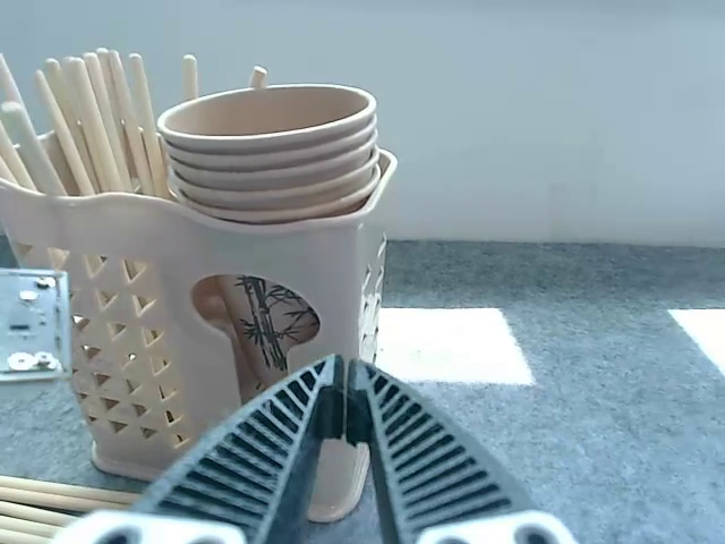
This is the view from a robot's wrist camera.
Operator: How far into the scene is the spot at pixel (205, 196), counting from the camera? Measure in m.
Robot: Approximately 0.162 m.
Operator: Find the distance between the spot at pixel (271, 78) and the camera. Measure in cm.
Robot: Approximately 41.1 cm.
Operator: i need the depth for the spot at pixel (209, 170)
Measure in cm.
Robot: Approximately 15.6 cm.
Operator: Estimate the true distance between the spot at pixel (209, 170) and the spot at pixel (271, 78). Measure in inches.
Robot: Approximately 11.2 in.
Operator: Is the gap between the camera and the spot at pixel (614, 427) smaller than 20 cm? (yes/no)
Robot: No.
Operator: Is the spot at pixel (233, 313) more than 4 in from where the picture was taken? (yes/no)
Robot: Yes.
